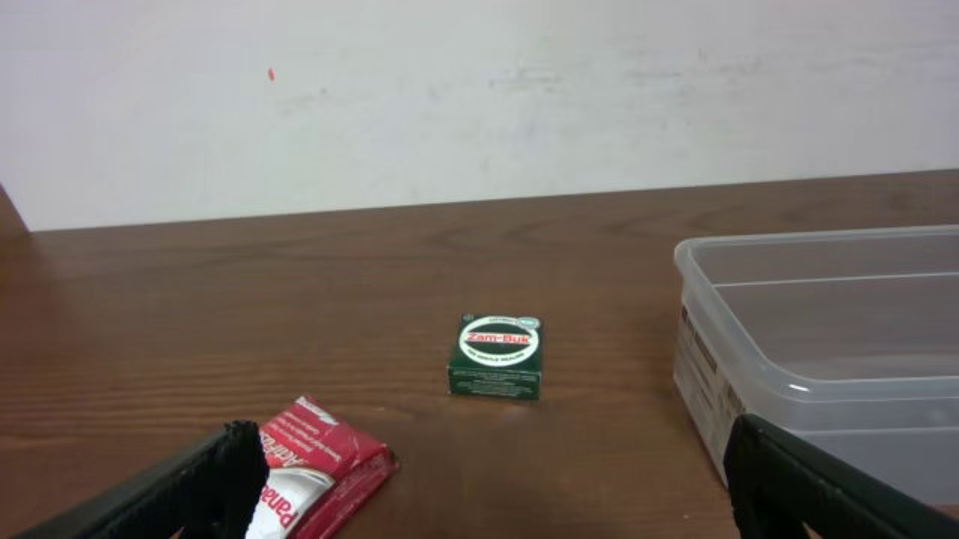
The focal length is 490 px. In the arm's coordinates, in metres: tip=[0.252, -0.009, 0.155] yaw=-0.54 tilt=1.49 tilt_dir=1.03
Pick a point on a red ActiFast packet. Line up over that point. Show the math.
Red ActiFast packet: at (331, 464)
Spot straight below the gripper: below the picture
Error right in the picture ≈ -0.081 m
Error up in the picture ≈ 0.097 m
Picture right, in the arm's axes = (cos(yaw), sin(yaw)) = (cos(-0.54), sin(-0.54)) = (0.858, -0.514)
Picture up, in the arm's axes = (-sin(yaw), cos(yaw)) = (0.514, 0.858)
Move = error right * picture right + error up * picture up = -0.081 * (0.858, -0.514) + 0.097 * (0.514, 0.858) = (-0.020, 0.125) m
New position = tip + move = (0.252, -0.009) + (-0.020, 0.125) = (0.232, 0.116) m
Length of the move = sqrt((-0.020)^2 + 0.125^2) = 0.127 m
Lined up before the move (within 0.02 m)? 0.127 >= 0.02, so no
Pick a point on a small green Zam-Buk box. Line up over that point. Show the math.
Small green Zam-Buk box: at (495, 369)
Spot straight below the gripper: below the picture
Error right in the picture ≈ 0.004 m
Error up in the picture ≈ 0.178 m
Picture right, in the arm's axes = (cos(yaw), sin(yaw)) = (cos(-0.54), sin(-0.54)) = (0.858, -0.514)
Picture up, in the arm's axes = (-sin(yaw), cos(yaw)) = (0.514, 0.858)
Move = error right * picture right + error up * picture up = 0.004 * (0.858, -0.514) + 0.178 * (0.514, 0.858) = (0.095, 0.151) m
New position = tip + move = (0.252, -0.009) + (0.095, 0.151) = (0.347, 0.142) m
Length of the move = sqrt(0.095^2 + 0.151^2) = 0.178 m
Lined up before the move (within 0.02 m)? 0.178 >= 0.02, so no
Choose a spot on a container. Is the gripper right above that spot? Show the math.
Container: at (817, 351)
Spot straight below the gripper: below the picture
Error right in the picture ≈ 0.235 m
Error up in the picture ≈ 0.203 m
Picture right, in the arm's axes = (cos(yaw), sin(yaw)) = (cos(-0.54), sin(-0.54)) = (0.858, -0.514)
Picture up, in the arm's axes = (-sin(yaw), cos(yaw)) = (0.514, 0.858)
Move = error right * picture right + error up * picture up = 0.235 * (0.858, -0.514) + 0.203 * (0.514, 0.858) = (0.306, 0.053) m
New position = tip + move = (0.252, -0.009) + (0.306, 0.053) = (0.558, 0.044) m
Length of the move = sqrt(0.306^2 + 0.053^2) = 0.311 m
Lined up (within 0.02 m)? 0.311 >= 0.02, so no
